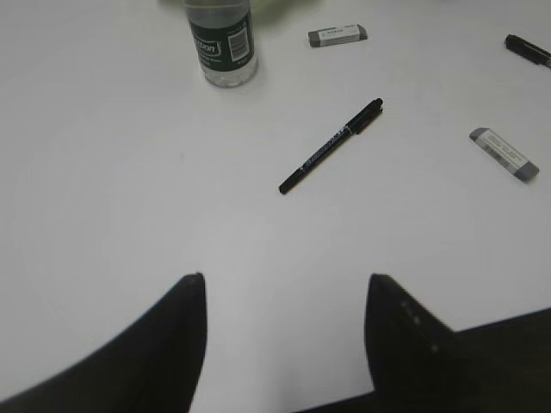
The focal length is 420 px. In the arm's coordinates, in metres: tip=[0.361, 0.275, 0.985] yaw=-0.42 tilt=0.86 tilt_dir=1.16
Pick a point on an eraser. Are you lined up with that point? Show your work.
Eraser: pixel (349, 33)
Going straight down, the gripper lands at: (283, 379)
Offset right in the image: about 0.070 m
Offset up in the image: about 0.339 m
Image right, in the arm's axes = (cos(yaw), sin(yaw)) = (cos(-0.42), sin(-0.42)) = (0.913, -0.408)
Image up, in the arm's axes = (-sin(yaw), cos(yaw)) = (0.408, 0.913)
Move = offset right * image right + offset up * image up = 0.070 * (0.913, -0.408) + 0.339 * (0.408, 0.913) = (0.202, 0.281) m
Target = tip + move = (0.361, 0.275) + (0.202, 0.281) = (0.563, 0.556) m
Length of the move = sqrt(0.202^2 + 0.281^2) = 0.346 m
Lined up (within 0.02 m)? 0.346 >= 0.02, so no
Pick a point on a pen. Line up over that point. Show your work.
Pen: pixel (372, 111)
Going straight down, the gripper lands at: (283, 379)
Offset right in the image: about 0.085 m
Offset up in the image: about 0.235 m
Image right, in the arm's axes = (cos(yaw), sin(yaw)) = (cos(-0.42), sin(-0.42)) = (0.913, -0.408)
Image up, in the arm's axes = (-sin(yaw), cos(yaw)) = (0.408, 0.913)
Move = offset right * image right + offset up * image up = 0.085 * (0.913, -0.408) + 0.235 * (0.408, 0.913) = (0.173, 0.180) m
Target = tip + move = (0.361, 0.275) + (0.173, 0.180) = (0.534, 0.455) m
Length of the move = sqrt(0.173^2 + 0.180^2) = 0.250 m
Lined up before moving (within 0.02 m)? 0.250 >= 0.02, so no
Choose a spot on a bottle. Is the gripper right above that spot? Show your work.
Bottle: pixel (220, 25)
Going straight down, the gripper lands at: (283, 379)
Offset right in the image: about -0.055 m
Offset up in the image: about 0.277 m
Image right, in the arm's axes = (cos(yaw), sin(yaw)) = (cos(-0.42), sin(-0.42)) = (0.913, -0.408)
Image up, in the arm's axes = (-sin(yaw), cos(yaw)) = (0.408, 0.913)
Move = offset right * image right + offset up * image up = -0.055 * (0.913, -0.408) + 0.277 * (0.408, 0.913) = (0.063, 0.275) m
Target = tip + move = (0.361, 0.275) + (0.063, 0.275) = (0.424, 0.550) m
Length of the move = sqrt(0.063^2 + 0.275^2) = 0.282 m
Lined up (within 0.02 m)? 0.282 >= 0.02, so no
